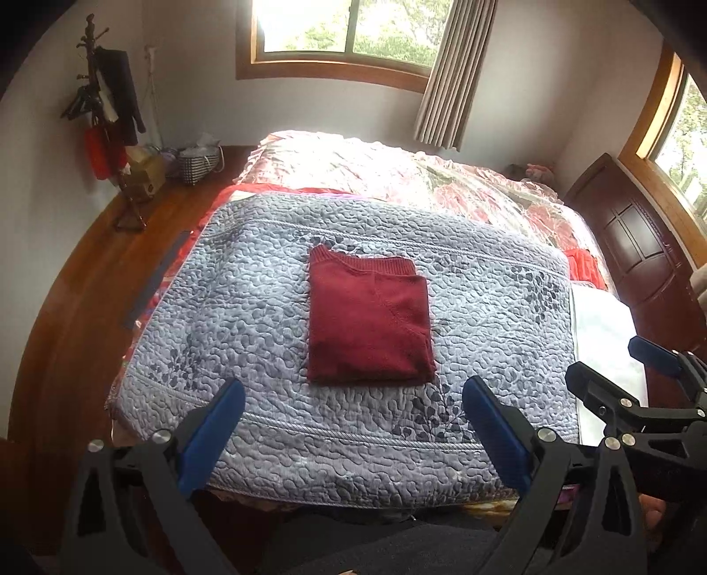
Question: How far does the spot at pixel (371, 243) sit from the spot at pixel (429, 484), in inches?
Answer: 23.0

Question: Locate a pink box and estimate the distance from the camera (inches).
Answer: Can't see any pink box

Question: Any checked basket in view? (Y/N)
Answer: Y

Question: What's the distance to the spot at pixel (416, 320) from the camera position, in inches?
Answer: 22.4

Question: is there a shiny pink flowered cover here
(Y/N)
Answer: Y

